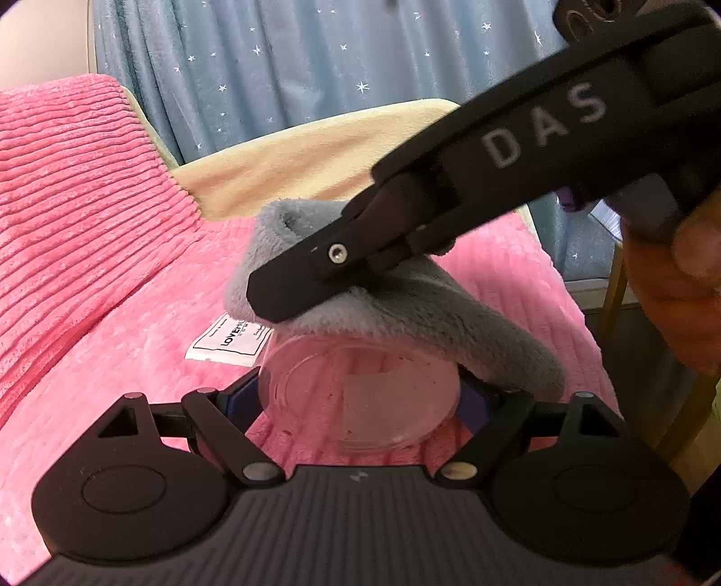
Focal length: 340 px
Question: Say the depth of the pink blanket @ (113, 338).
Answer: About 30.4cm from the camera.

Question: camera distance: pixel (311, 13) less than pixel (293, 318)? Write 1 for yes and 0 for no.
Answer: 0

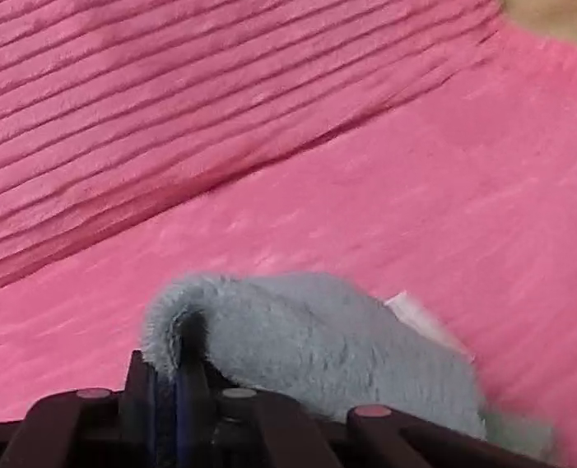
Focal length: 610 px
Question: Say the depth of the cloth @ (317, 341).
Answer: About 12.9cm from the camera.

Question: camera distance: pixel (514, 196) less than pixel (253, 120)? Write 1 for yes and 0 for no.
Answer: 1

